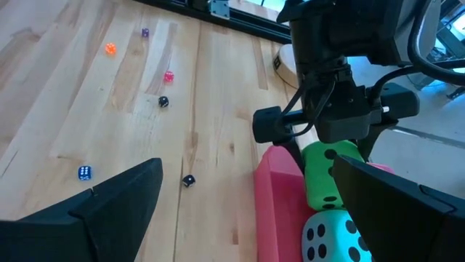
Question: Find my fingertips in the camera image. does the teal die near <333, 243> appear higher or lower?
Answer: Lower.

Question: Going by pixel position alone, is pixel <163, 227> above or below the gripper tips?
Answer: Below.

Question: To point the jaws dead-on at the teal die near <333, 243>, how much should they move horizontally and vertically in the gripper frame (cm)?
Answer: 11.6 centimeters right, 17.8 centimeters down.

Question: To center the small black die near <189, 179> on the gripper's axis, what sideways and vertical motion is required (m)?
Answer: 0.070 meters left, 0.131 meters down.

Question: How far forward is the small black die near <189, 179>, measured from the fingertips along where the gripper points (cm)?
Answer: 20.0 centimeters.

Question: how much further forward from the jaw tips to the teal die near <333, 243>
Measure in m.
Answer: 0.128 meters.

